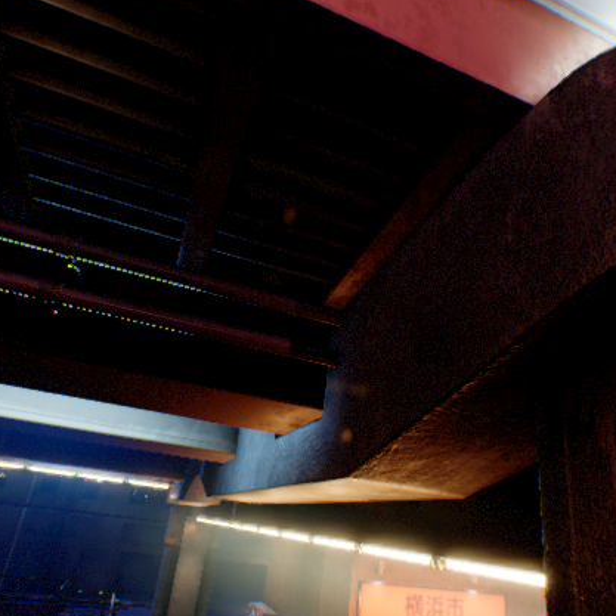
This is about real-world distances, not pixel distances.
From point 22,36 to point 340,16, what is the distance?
237 cm

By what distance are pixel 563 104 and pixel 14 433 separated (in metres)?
21.4

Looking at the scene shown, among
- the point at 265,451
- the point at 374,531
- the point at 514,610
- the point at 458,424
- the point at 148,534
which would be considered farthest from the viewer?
the point at 148,534

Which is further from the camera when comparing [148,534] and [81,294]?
[148,534]

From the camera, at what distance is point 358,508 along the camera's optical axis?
722 centimetres

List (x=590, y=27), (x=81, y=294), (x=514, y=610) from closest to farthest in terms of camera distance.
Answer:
(x=590, y=27), (x=81, y=294), (x=514, y=610)

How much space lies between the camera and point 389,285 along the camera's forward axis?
4.70 meters

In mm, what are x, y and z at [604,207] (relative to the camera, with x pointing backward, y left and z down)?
(-2432, -1531, -507)

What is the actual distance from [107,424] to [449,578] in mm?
15959

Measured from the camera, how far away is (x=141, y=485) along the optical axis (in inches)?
1523

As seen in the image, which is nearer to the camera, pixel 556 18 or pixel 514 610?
pixel 556 18

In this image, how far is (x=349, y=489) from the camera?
571 cm

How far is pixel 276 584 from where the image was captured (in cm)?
2507

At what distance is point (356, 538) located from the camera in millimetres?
7004

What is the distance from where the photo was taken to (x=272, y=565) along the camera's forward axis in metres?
26.6

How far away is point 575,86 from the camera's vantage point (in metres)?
2.89

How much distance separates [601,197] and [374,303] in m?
2.67

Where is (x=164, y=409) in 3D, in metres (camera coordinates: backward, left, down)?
(-6.78, 2.06, 1.50)

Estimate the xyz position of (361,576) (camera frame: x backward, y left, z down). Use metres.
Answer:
(-17.47, -2.06, 10.43)

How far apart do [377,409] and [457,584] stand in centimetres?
1865

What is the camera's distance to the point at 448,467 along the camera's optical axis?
4310 mm

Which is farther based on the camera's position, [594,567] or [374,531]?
[374,531]

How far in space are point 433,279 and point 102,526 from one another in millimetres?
40395
